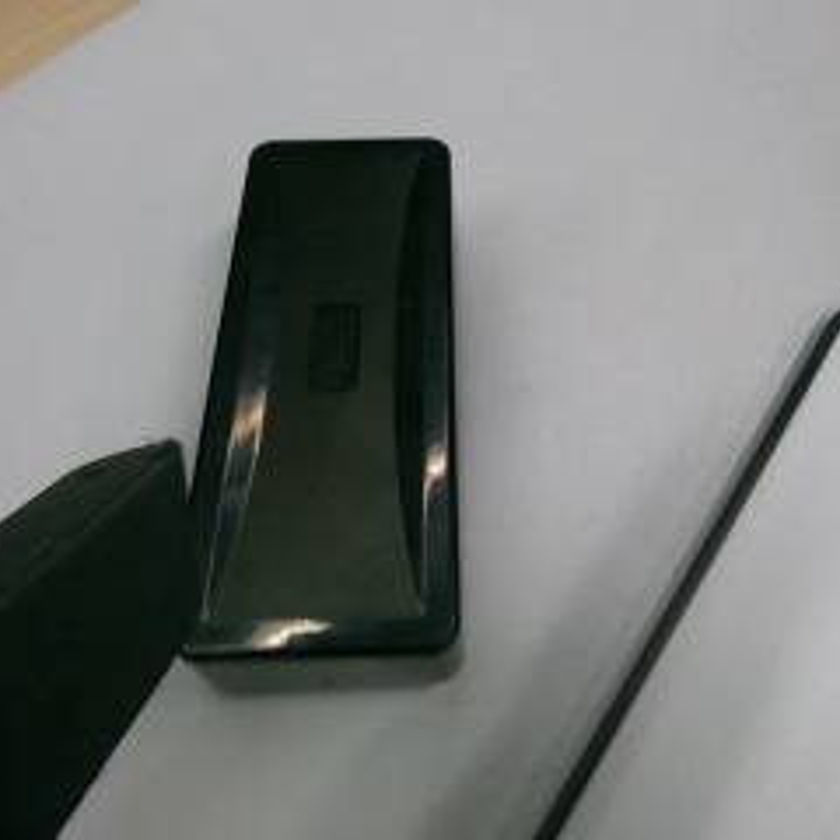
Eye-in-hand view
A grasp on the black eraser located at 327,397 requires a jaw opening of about 4.8 cm.
